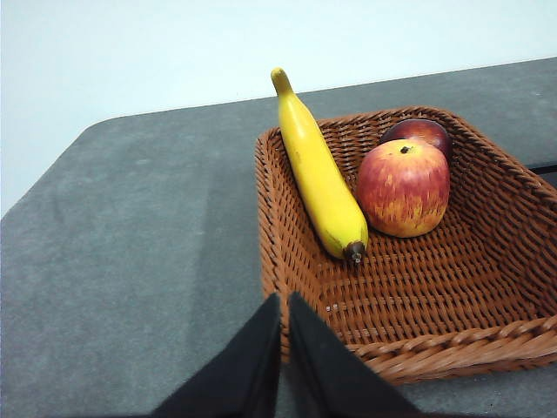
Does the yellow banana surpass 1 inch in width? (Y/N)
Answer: Y
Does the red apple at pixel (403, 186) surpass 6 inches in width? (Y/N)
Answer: N
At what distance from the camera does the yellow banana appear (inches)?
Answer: Maybe 11.0 inches.
